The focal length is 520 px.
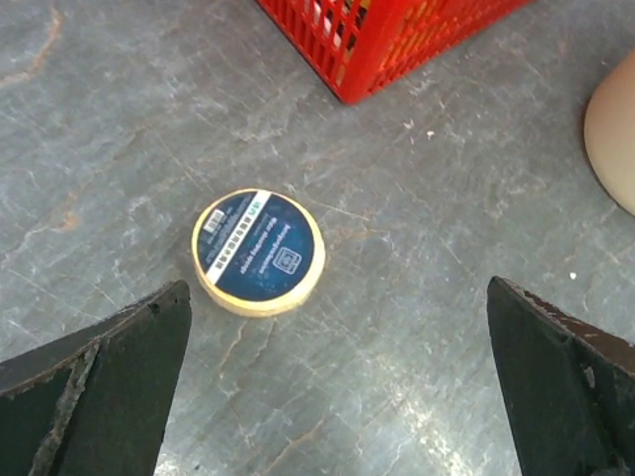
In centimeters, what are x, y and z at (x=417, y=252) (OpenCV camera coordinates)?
(9.6, 1.3, 48.5)

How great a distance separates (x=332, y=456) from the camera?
417 mm

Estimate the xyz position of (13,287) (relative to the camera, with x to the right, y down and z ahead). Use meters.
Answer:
(-0.242, 0.039, 0.420)

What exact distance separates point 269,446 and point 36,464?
360 millimetres

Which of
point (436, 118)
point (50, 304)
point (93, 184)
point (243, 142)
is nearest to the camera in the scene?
point (50, 304)

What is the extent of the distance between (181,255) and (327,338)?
145 millimetres

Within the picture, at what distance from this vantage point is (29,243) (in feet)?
1.42

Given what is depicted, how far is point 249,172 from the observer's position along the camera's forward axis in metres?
0.48

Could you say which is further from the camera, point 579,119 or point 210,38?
point 579,119

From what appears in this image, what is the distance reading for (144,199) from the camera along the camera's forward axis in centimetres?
46.0

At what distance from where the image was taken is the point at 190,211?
0.46 meters

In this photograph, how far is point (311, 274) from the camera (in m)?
0.42

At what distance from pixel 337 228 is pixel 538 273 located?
0.21 m

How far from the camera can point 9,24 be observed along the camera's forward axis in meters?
0.49

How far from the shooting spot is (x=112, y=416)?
0.10 metres

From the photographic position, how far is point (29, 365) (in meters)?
0.09

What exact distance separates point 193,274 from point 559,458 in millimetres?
380

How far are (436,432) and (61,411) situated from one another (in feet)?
1.32

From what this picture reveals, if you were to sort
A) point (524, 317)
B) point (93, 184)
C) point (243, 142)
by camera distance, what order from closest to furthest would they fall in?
point (524, 317) → point (93, 184) → point (243, 142)

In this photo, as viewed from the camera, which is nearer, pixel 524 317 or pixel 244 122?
pixel 524 317

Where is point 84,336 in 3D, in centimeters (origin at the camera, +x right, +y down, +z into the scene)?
(-4.6, 1.9, 10.4)

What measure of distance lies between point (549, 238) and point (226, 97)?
13.95 inches

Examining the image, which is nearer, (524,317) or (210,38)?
(524,317)
